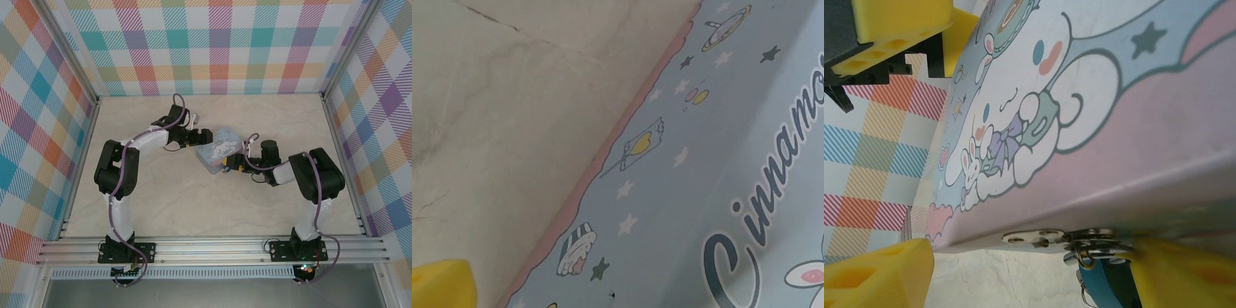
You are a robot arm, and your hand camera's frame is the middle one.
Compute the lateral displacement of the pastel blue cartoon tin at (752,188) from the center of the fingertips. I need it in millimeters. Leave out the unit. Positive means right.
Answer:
+20
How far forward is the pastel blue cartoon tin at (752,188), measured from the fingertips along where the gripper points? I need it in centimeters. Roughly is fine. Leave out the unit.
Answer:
1
